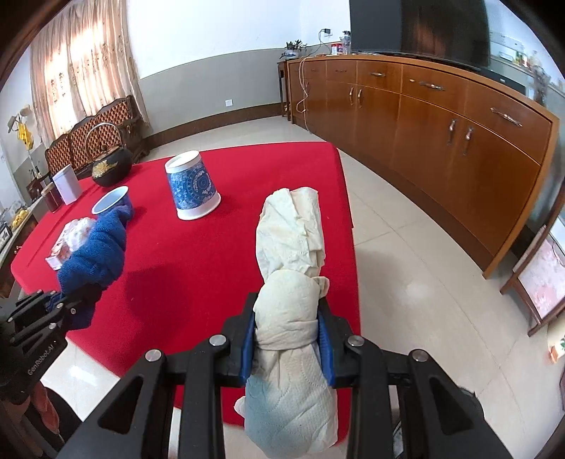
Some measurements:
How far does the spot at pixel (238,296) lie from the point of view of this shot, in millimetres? 200 mm
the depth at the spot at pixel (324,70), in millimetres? 1230 mm
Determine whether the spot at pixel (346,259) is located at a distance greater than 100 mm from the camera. Yes
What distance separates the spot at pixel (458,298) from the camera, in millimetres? 611 mm
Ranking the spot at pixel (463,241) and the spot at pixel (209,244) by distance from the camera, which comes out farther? The spot at pixel (463,241)
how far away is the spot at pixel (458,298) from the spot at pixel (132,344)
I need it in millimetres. 933 mm
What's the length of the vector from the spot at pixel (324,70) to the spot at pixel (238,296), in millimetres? 1734 mm
